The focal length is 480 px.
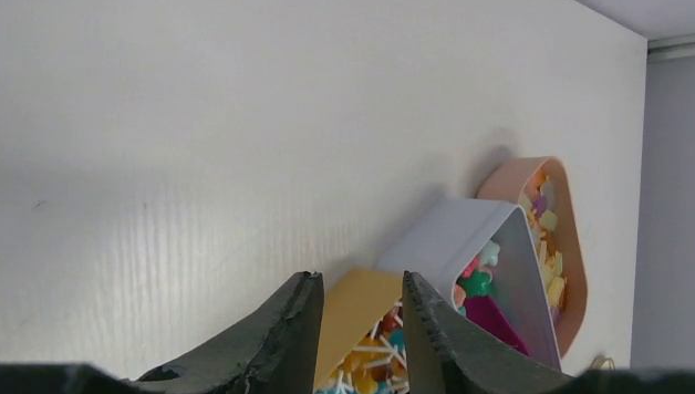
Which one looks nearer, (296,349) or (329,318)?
(296,349)

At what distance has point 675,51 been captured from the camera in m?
0.69

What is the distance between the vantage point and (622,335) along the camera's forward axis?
681mm

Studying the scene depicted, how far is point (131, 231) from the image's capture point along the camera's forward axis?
0.21 metres

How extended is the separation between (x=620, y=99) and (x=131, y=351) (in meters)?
0.65

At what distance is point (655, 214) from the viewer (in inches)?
27.48

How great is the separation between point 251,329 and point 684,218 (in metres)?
0.77

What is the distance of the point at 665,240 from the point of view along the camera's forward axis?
68.9 centimetres

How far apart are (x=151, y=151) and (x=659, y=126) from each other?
2.418 ft

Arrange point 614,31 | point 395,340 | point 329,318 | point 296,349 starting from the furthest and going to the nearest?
point 614,31 > point 395,340 > point 329,318 > point 296,349

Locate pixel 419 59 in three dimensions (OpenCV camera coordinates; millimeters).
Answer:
(52, -98, 345)

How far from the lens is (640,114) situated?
68.2 cm

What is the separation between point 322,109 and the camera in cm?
28.6

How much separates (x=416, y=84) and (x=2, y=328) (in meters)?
0.27

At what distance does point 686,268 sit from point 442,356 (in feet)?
2.50

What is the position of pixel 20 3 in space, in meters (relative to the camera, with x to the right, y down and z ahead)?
(-0.123, -0.072, 0.187)

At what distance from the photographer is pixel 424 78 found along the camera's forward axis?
1.147 ft

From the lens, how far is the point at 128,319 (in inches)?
8.45

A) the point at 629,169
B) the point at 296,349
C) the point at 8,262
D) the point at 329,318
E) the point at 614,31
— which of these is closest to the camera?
the point at 296,349

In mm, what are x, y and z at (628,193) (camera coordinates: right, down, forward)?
(399, -6, 665)

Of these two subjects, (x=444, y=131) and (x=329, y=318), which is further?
(x=444, y=131)

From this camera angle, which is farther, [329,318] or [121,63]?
[329,318]

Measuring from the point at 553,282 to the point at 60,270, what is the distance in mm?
398
